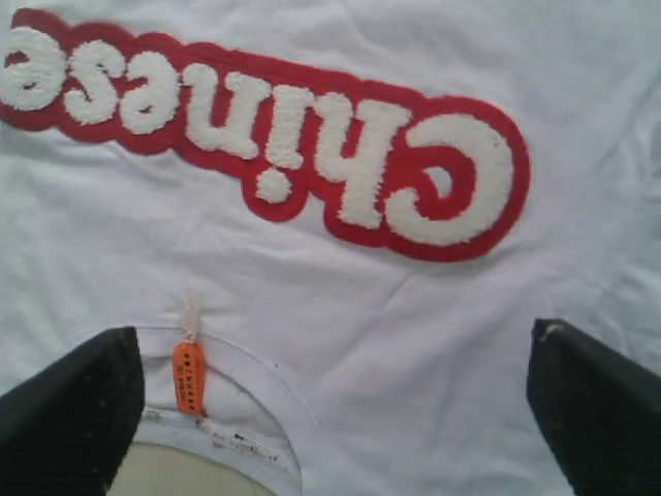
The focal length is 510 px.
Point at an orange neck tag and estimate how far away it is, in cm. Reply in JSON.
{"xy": [188, 378], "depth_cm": 29.7}
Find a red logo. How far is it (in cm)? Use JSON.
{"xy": [279, 130], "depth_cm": 27.7}
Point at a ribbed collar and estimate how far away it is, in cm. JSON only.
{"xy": [264, 382], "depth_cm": 30.1}
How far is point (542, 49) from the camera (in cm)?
25.3
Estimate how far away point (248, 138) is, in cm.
28.1
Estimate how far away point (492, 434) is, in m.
0.282
